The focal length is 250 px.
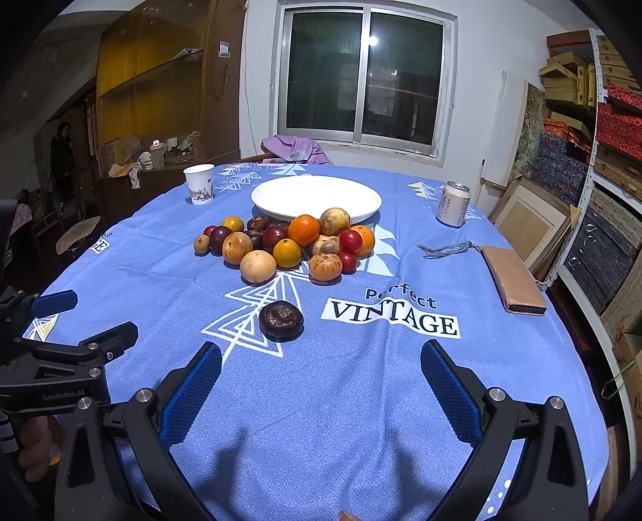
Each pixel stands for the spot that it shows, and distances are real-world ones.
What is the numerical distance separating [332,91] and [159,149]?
1165 millimetres

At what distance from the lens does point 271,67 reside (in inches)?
45.89

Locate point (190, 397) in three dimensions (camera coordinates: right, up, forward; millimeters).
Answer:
(-50, -47, 76)

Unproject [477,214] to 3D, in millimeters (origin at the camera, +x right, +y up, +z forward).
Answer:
(403, 154, 539)

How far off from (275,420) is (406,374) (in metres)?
0.119

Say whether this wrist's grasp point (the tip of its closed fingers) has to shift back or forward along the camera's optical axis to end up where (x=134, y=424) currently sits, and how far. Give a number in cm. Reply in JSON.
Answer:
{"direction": "back", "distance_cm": 8.1}

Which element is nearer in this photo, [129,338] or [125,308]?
[129,338]

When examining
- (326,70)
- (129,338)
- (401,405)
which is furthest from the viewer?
(326,70)

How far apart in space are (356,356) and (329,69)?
1773mm

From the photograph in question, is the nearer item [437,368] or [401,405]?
[437,368]

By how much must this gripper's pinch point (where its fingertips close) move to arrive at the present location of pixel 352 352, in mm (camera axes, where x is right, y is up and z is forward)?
(27, -36, 91)

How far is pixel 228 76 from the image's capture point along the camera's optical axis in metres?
1.072

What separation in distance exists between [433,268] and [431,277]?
0.026 m

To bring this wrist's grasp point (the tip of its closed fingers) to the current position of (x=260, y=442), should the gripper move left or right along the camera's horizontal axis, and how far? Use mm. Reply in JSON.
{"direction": "left", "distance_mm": 47}

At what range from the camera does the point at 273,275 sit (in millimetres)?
306

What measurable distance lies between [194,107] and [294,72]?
0.740 meters

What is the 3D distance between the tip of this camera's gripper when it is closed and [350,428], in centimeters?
8.8

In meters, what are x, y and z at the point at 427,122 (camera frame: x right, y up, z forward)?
(0.702, 1.020, 1.326)

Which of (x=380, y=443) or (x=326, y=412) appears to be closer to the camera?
(x=380, y=443)

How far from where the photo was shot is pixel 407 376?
20.0 cm

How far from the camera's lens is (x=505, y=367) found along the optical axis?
203 millimetres

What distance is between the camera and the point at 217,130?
47.88 inches

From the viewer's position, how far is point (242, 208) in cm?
48.5

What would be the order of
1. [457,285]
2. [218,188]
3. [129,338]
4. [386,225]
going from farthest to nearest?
[218,188] → [386,225] → [457,285] → [129,338]

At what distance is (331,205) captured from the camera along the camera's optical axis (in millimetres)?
496

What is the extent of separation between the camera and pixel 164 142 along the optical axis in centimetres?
143.6

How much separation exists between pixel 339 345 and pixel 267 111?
1.654 meters
